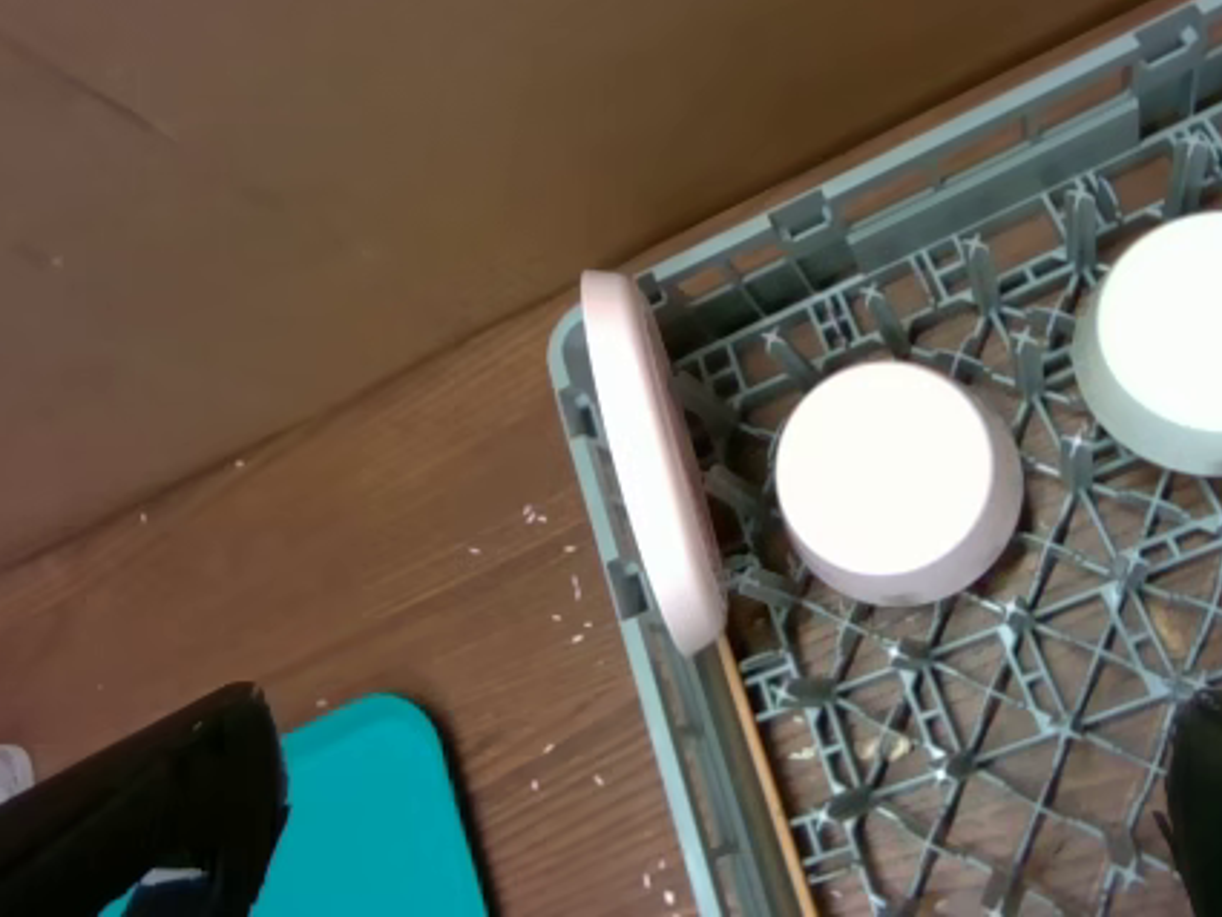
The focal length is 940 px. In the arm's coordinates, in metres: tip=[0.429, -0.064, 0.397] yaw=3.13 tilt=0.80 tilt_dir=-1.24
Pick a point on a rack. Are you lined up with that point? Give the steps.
Rack: at (961, 720)
Where the gripper would land if lowered straight down: (989, 704)
Error right in the picture ≈ -0.014 m
Error up in the picture ≈ -0.007 m
Picture right, in the arm's axes = (cos(yaw), sin(yaw)) = (cos(3.13), sin(3.13)) = (-1.000, 0.012)
Picture up, in the arm's axes = (-sin(yaw), cos(yaw)) = (-0.012, -1.000)
Move = error right × picture right + error up × picture up = -0.014 × (-1.000, 0.012) + (-0.007) × (-0.012, -1.000) = (0.014, 0.007) m
Goal = tip + move = (0.429, -0.064) + (0.014, 0.007) = (0.443, -0.057) m
Length of the move = √(0.014² + 0.007²) = 0.016 m
Lined up (within 0.02 m)? 0.016 < 0.02, so yes
